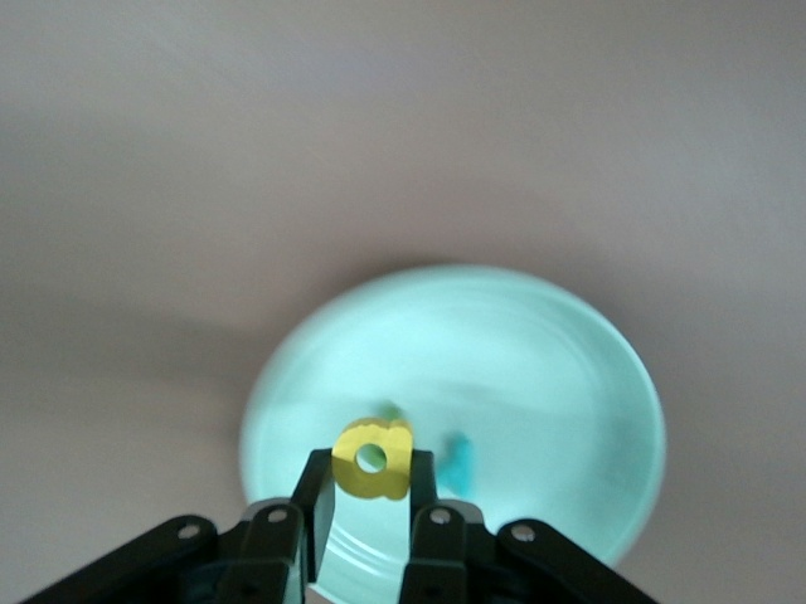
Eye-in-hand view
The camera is 22.6 cm above the table.
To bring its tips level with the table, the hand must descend 8.6 cm.
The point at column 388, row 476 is 9.7 cm above the table.
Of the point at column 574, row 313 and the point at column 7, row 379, the point at column 7, row 379 is lower.
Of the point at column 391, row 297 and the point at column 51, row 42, the point at column 51, row 42 is lower.
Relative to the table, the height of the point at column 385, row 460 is 9.3 cm.
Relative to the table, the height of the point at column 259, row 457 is 2.6 cm.
